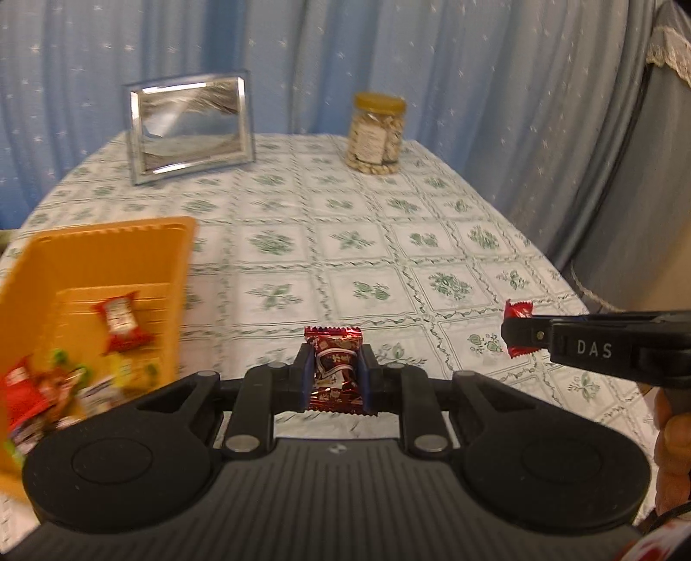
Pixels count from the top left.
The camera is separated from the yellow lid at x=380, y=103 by 499 mm.
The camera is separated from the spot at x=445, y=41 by 684 mm.
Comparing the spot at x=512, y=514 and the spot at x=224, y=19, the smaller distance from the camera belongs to the spot at x=512, y=514.
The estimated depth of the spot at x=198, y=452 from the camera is 54 mm.
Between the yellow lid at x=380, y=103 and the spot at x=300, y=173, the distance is 187 mm.
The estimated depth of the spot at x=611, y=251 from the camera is 903 mm.
